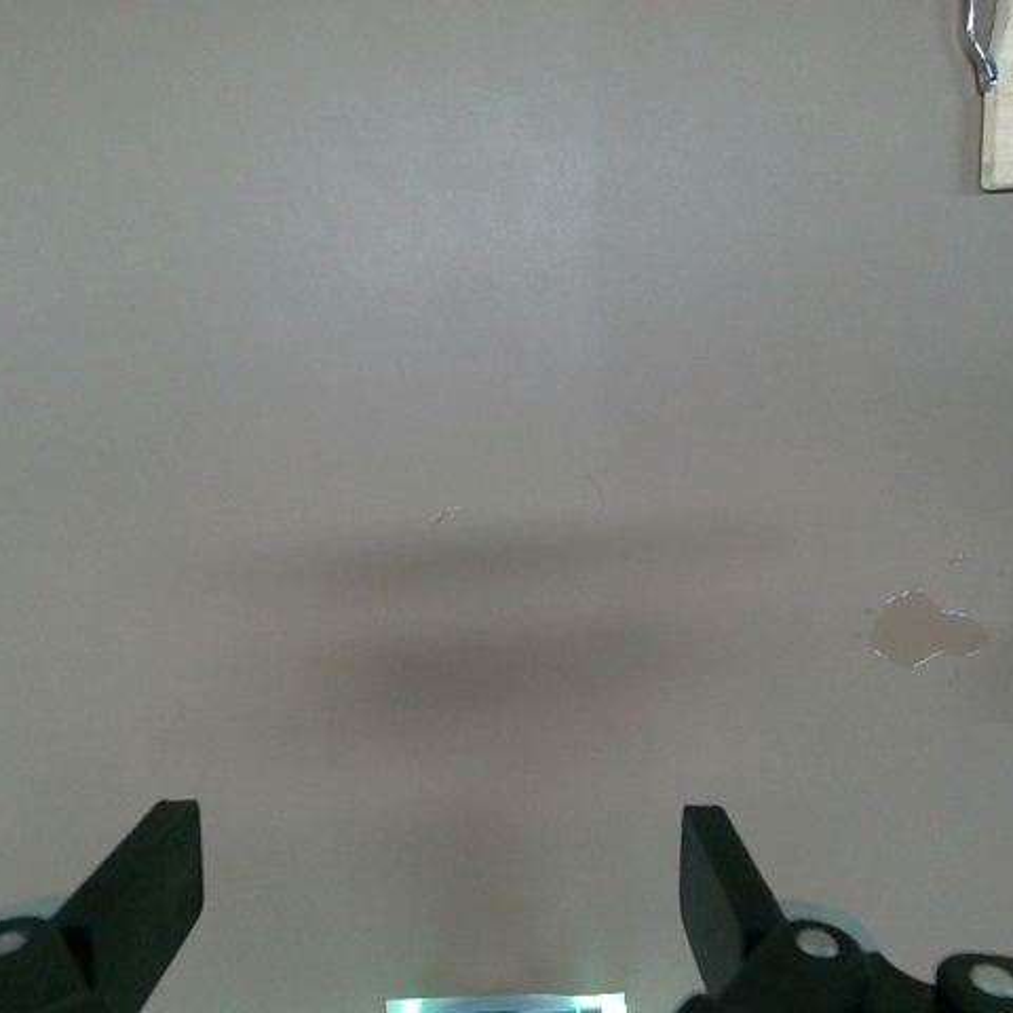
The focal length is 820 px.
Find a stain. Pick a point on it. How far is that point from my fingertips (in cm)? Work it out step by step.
Where the fingertips would meet: at (444, 825), depth ≈ 16.4 cm
Stain: at (914, 632), depth ≈ 59.7 cm
Forward = object depth - fingertip depth = 59.7 - 16.4 = 43.3 cm
Right of the fingertips ≈ 31.8 cm
Down from the fingertips ≈ 2.3 cm
Distance = sqrt(forward^2 + right^2 + down^2) = sqrt(43.3^2 + 31.8^2 + 2.3^2) = 53.8 cm
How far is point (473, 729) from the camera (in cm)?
61.6
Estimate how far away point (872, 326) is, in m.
0.556
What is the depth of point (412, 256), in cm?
55.1
